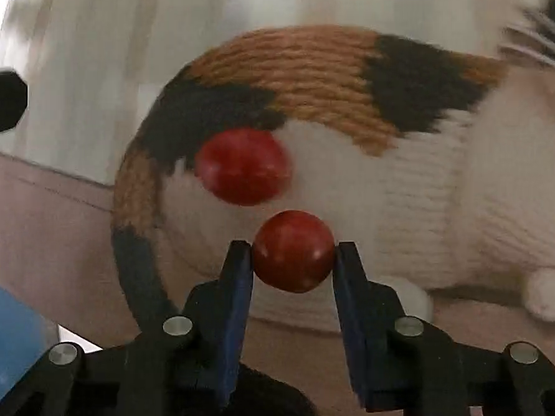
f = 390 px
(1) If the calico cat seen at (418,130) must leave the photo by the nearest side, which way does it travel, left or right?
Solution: right
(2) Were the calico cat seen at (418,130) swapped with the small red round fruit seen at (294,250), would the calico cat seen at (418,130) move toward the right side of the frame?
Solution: no
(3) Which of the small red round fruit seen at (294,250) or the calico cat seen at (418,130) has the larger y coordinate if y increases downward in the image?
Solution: the small red round fruit
